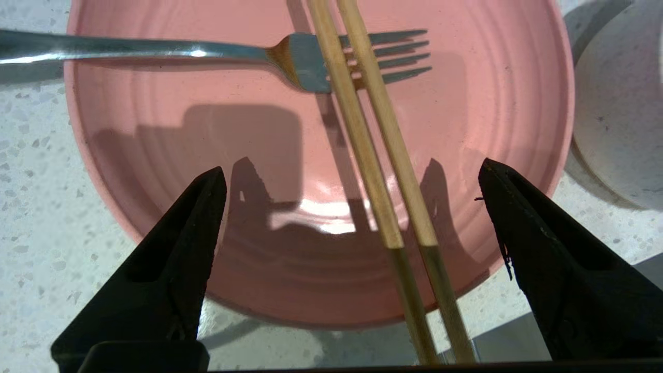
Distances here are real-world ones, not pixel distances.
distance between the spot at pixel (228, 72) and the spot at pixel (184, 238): 9.5 cm
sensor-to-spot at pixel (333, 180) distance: 15.4 cm
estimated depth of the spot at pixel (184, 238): 8.2 cm
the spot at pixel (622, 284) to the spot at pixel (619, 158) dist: 11.4 cm
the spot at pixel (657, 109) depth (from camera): 12.8 cm
